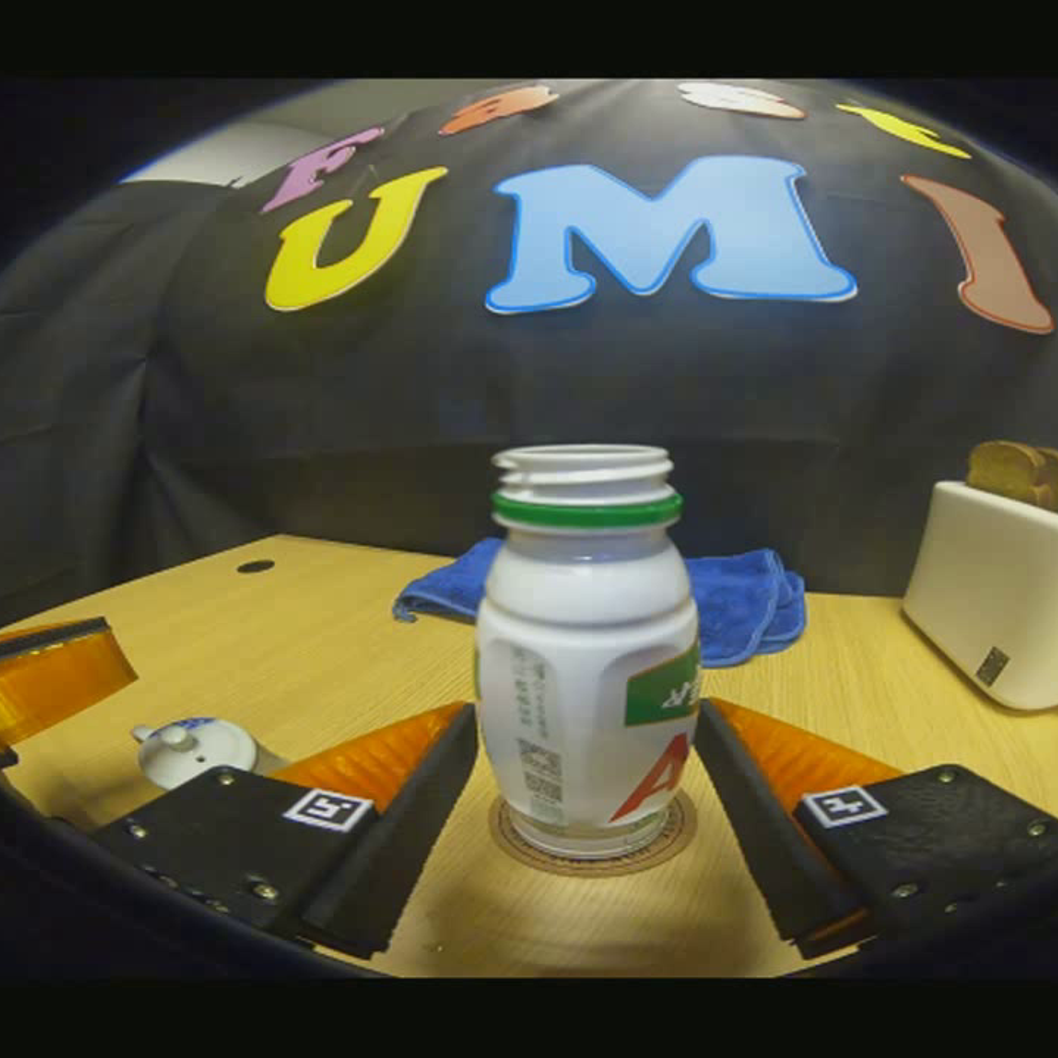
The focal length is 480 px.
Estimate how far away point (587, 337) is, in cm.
41.1
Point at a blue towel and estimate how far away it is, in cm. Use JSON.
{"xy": [753, 612], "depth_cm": 33.8}
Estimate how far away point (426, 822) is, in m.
0.093
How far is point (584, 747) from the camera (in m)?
0.111
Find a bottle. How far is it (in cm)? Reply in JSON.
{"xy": [589, 612], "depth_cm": 9.9}
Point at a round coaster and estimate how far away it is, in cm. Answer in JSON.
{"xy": [681, 817], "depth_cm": 16.9}
